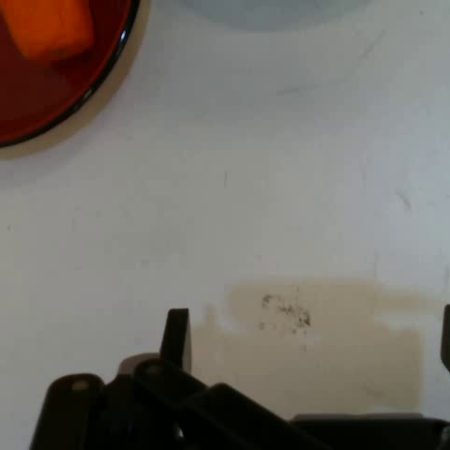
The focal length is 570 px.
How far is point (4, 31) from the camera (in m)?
0.44
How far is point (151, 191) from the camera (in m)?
0.41
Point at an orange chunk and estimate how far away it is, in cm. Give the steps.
Position in the image: (45, 22)
Endpoints: (9, 32), (94, 32)
Apparent span = 94 − 9 = 85 px
True span ≈ 5.5 cm
Depth = focal length × true span ÷ apparent span = 570 × 5.5 ÷ 85 = 36.9 cm
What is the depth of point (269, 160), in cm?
38.6
